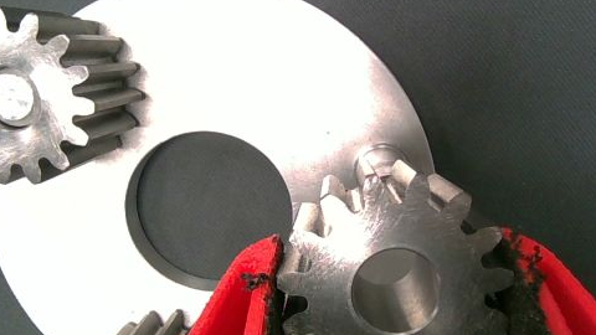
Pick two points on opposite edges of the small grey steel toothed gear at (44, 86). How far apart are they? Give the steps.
Physical size ≈ 4.0 cm
Opposite edges: (44, 11), (44, 179)
Size in the image = 179 - 11 = 168 px
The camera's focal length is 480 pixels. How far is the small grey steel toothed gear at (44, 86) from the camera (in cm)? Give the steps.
Distance = focal length * physical size / size in the image = 480 * 4.0 / 168 = 11.4 cm
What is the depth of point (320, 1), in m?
0.138
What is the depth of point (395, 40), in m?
0.140
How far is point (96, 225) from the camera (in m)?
0.143
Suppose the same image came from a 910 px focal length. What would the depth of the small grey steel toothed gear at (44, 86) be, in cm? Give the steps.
Distance = focal length * physical size / size in the image = 910 * 4.0 / 168 = 21.7 cm
